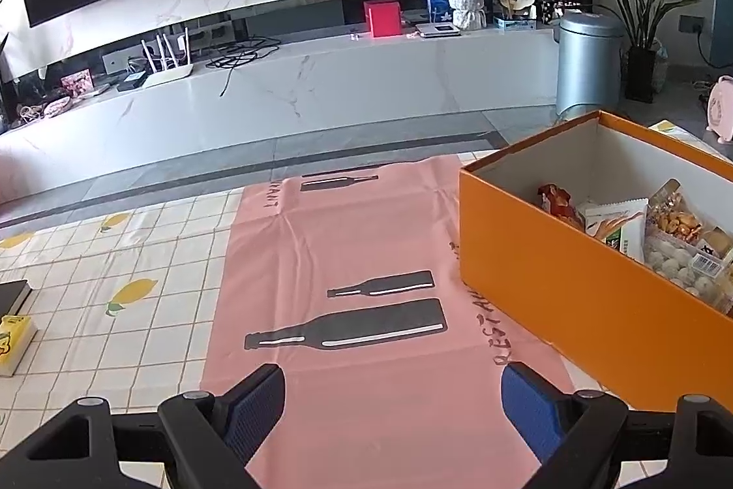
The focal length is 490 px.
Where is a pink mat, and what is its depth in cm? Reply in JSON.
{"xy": [364, 277], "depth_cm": 45.1}
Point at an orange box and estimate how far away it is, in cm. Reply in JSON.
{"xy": [600, 295], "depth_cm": 29.7}
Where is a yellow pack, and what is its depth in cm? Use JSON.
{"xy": [8, 343], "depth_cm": 38.0}
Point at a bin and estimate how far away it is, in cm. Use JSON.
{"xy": [587, 62], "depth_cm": 148.3}
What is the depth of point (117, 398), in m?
0.35
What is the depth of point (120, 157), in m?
1.64
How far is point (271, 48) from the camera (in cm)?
169.5
